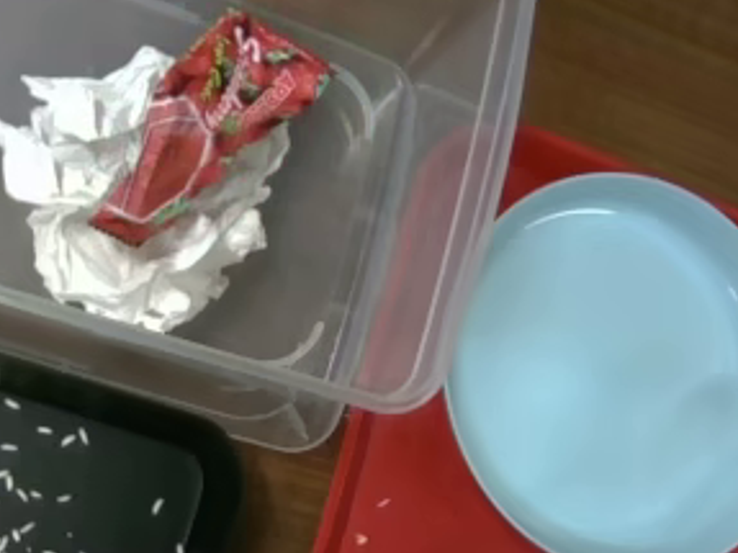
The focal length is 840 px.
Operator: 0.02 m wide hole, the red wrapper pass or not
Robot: no
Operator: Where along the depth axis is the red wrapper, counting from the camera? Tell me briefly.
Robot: The depth of the red wrapper is 0.352 m.
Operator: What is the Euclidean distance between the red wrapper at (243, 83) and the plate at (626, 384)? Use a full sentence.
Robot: The plate at (626, 384) lies at a distance from the red wrapper at (243, 83) of about 0.225 m.
